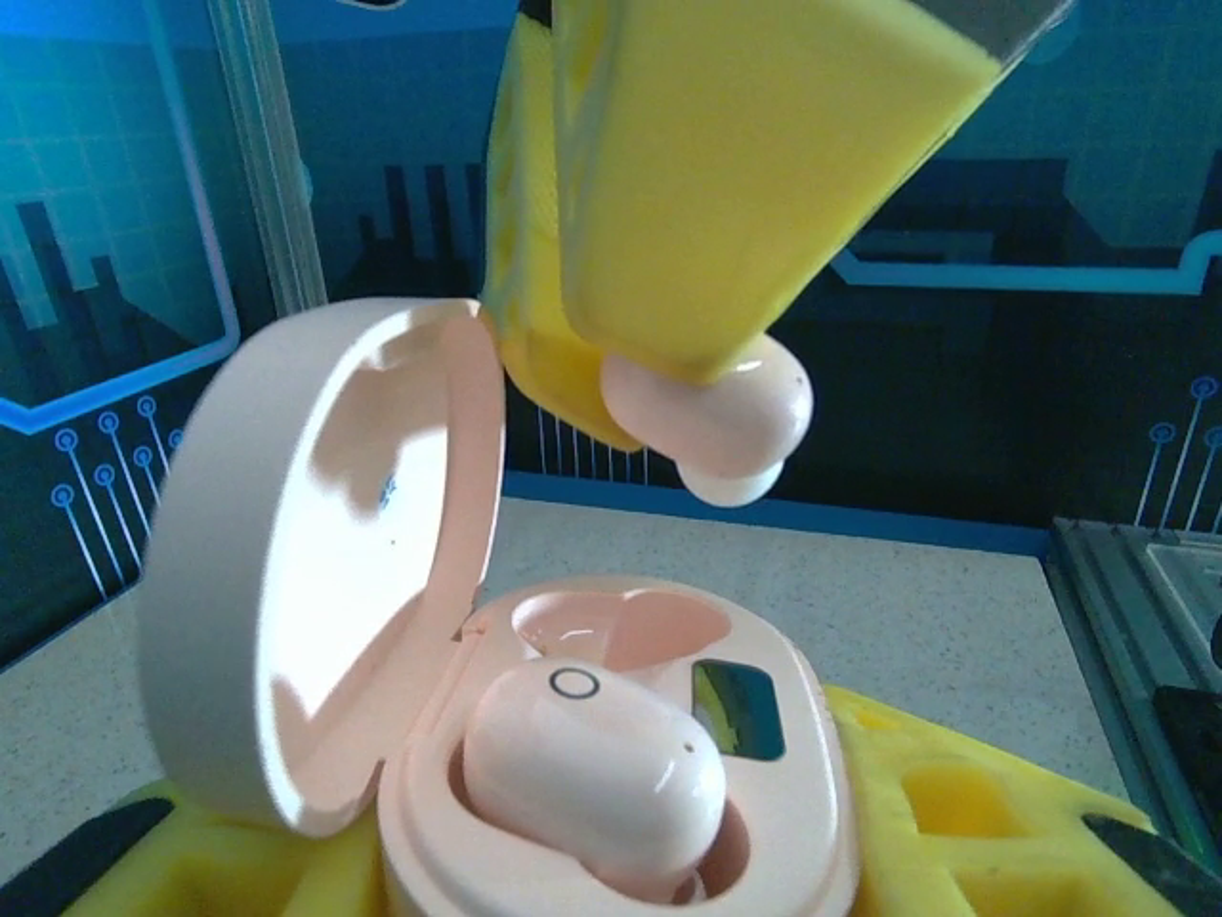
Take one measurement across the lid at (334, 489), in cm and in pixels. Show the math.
Physical size ≈ 3.9 cm
Endpoints: (247, 817), (385, 298)
Size in pixels = √((385 − 247)² + (817 − 298)²) = 537 px
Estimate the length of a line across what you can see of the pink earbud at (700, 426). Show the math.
Physical size ≈ 1.7 cm
Endpoints: (634, 435), (812, 413)
Size in pixels = √((812 − 634)² + (435 − 413)²) = 179 px
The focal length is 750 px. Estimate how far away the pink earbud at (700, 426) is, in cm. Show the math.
Depth = focal length × physical size ÷ size in pixels = 750 × 1.7 ÷ 179 = 7.1 cm
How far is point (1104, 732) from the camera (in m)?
0.419
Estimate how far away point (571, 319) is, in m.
0.066
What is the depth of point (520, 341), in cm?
7.7
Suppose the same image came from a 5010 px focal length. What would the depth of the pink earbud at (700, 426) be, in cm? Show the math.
Depth = focal length × physical size ÷ size in pixels = 5010 × 1.7 ÷ 179 = 47.6 cm
